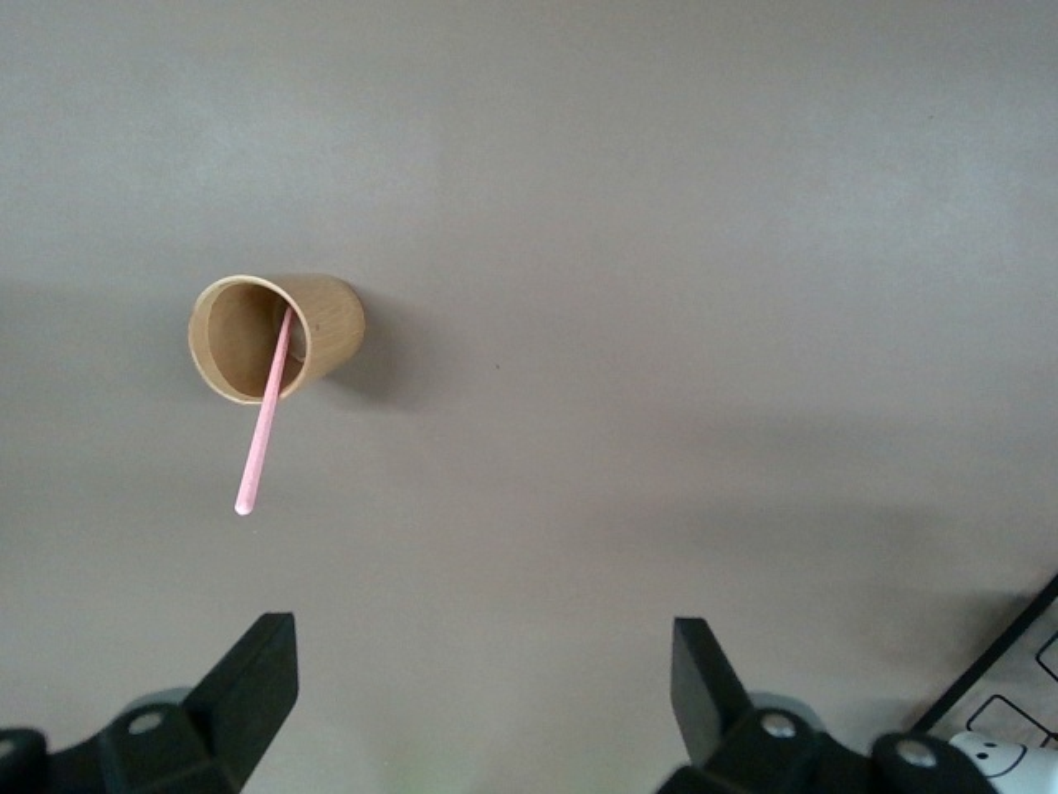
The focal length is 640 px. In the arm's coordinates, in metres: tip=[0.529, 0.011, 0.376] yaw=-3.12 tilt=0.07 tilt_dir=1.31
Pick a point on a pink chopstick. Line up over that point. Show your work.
Pink chopstick: at (255, 462)
Spot straight below the gripper: (524, 388)
Error right in the image ≈ -0.151 m
Error up in the image ≈ -0.012 m
Image right, in the arm's axes = (cos(yaw), sin(yaw)) = (cos(-3.12), sin(-3.12)) = (-1.000, -0.022)
Image up, in the arm's axes = (-sin(yaw), cos(yaw)) = (0.022, -1.000)
Move = error right × image right + error up × image up = -0.151 × (-1.000, -0.022) + (-0.012) × (0.022, -1.000) = (0.151, 0.015) m
Target = tip + move = (0.529, 0.011) + (0.151, 0.015) = (0.680, 0.026) m
Distance to move = √(0.151² + 0.015²) = 0.152 m
Lined up before the move (within 0.02 m)? 0.152 ≥ 0.02, so no
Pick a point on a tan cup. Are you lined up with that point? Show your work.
Tan cup: at (237, 318)
Spot straight below the gripper: (524, 388)
Error right in the image ≈ -0.201 m
Error up in the image ≈ 0.065 m
Image right, in the arm's axes = (cos(yaw), sin(yaw)) = (cos(-3.12), sin(-3.12)) = (-1.000, -0.022)
Image up, in the arm's axes = (-sin(yaw), cos(yaw)) = (0.022, -1.000)
Move = error right × image right + error up × image up = -0.201 × (-1.000, -0.022) + 0.065 × (0.022, -1.000) = (0.202, -0.061) m
Target = tip + move = (0.529, 0.011) + (0.202, -0.061) = (0.731, -0.050) m
Distance to move = √(0.202² + (-0.061)²) = 0.211 m
Lined up (within 0.02 m)? 0.211 ≥ 0.02, so no
